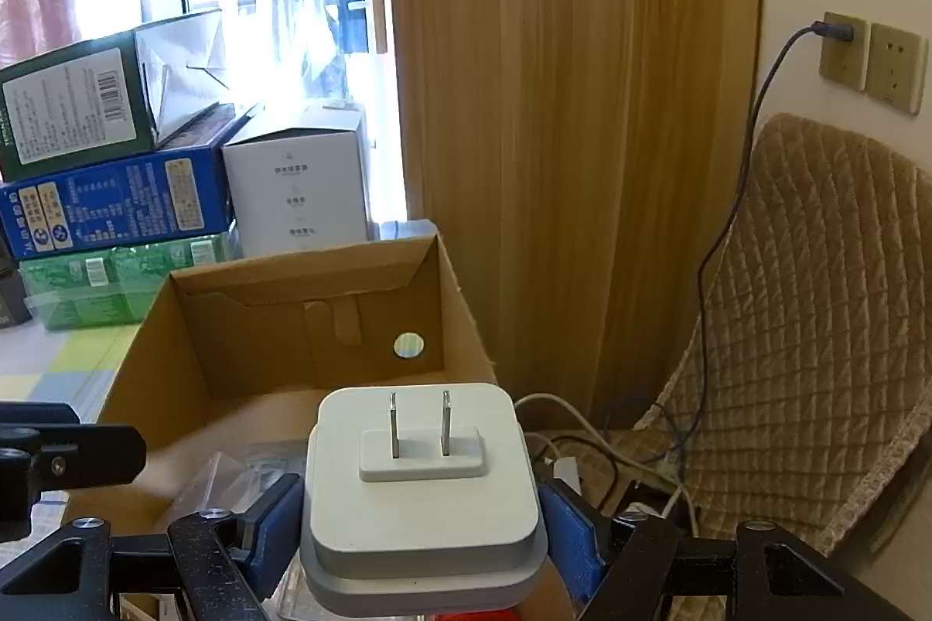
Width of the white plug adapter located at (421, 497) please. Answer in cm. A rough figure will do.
5 centimeters wide.

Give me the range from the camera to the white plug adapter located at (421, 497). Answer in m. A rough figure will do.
Maybe 0.12 meters.

